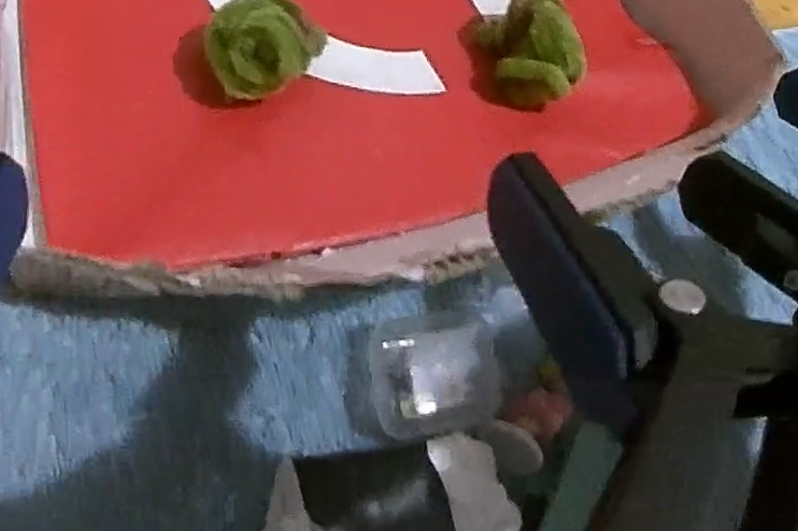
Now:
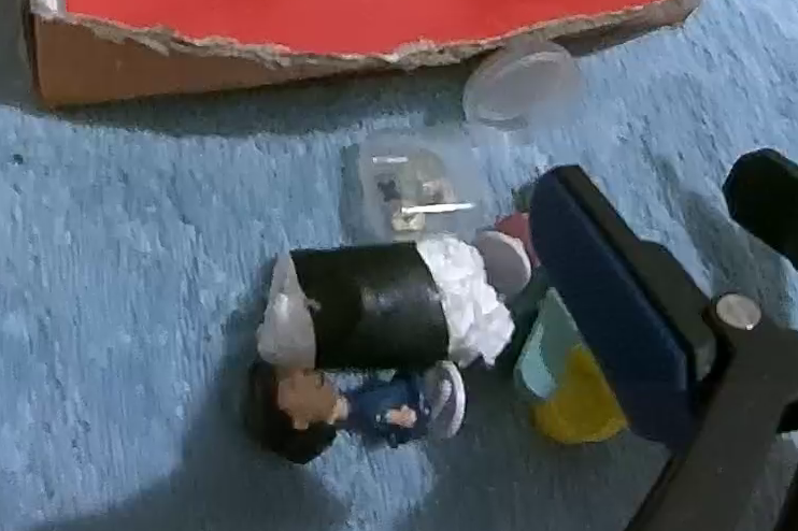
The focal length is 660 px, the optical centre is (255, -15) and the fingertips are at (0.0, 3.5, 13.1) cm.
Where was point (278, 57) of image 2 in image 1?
[283, 287]
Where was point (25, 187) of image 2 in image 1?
[2, 386]
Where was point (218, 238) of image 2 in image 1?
[216, 440]
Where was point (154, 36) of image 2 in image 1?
[142, 273]
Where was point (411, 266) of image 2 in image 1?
[421, 473]
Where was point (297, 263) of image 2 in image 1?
[300, 473]
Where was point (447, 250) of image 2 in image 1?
[459, 453]
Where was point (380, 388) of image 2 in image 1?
out of view
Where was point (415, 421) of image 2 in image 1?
out of view
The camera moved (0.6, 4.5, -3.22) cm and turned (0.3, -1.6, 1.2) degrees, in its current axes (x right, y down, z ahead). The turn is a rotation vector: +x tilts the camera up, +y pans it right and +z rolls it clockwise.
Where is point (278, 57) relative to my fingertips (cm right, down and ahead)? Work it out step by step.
In image 1: (283, 287)
Lens distortion: too large to triangulate
Depth by eye ≈ 15.7 cm
Right of the camera = (x - centre x) · depth / focal length = (278 - 255) · 15.7 / 660 = 0.5 cm
Down from the camera = (y - centre y) · depth / focal length = (57 - (-15)) · 15.7 / 660 = 1.7 cm
From the fingertips = (right, down, depth) - fingertips = (0.5, 1.7, 15.7) - (0.0, 3.5, 13.1) = (0.5, -1.8, 2.6) cm
Between the fingers? no
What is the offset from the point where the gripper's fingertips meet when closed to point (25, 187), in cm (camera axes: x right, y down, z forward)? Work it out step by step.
In image 1: (2, 386)
Lens distortion: too large to triangulate
Depth by eye ≈ 16.2 cm
Right of the camera ≈ -6.1 cm
Down from the camera ≈ 5.4 cm
From the fingertips = (right, down, depth) - fingertips = (-6.1, 5.4, 16.2) - (0.0, 3.5, 13.1) = (-6.1, 1.9, 3.1) cm
Between the fingers? no
